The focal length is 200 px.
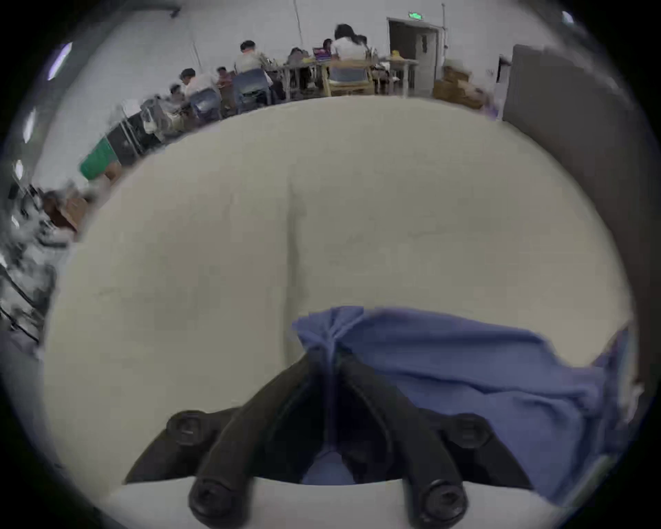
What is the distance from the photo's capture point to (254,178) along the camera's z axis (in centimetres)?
26.4

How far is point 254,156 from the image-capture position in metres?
0.311

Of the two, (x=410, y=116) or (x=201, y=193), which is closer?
(x=201, y=193)

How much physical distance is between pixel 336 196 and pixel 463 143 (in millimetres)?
351

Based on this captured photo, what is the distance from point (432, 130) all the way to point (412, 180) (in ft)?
0.881

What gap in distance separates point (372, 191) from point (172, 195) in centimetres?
36.8

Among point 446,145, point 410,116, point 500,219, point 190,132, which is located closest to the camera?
point 500,219

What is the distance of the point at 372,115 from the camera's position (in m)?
0.409

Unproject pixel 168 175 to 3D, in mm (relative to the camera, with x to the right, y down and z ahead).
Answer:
(-427, -236, 361)

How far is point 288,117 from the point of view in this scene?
17.91 inches

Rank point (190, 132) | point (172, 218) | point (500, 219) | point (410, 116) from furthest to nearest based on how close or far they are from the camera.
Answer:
point (190, 132)
point (410, 116)
point (172, 218)
point (500, 219)

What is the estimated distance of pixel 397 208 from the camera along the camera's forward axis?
20.8cm

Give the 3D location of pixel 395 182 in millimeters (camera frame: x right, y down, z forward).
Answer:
(84, -109, 232)

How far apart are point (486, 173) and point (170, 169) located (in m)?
0.749

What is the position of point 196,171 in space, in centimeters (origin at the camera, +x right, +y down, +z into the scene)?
(-28.7, -20.1, 32.4)

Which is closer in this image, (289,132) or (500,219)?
(500,219)

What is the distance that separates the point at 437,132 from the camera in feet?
1.117

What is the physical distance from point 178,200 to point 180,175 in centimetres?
13.7

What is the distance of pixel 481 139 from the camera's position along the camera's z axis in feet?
1.111

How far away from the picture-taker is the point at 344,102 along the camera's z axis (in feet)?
1.749

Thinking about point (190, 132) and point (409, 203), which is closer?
point (409, 203)

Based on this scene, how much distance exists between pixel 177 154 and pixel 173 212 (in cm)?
44.8

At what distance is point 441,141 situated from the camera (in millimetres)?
310
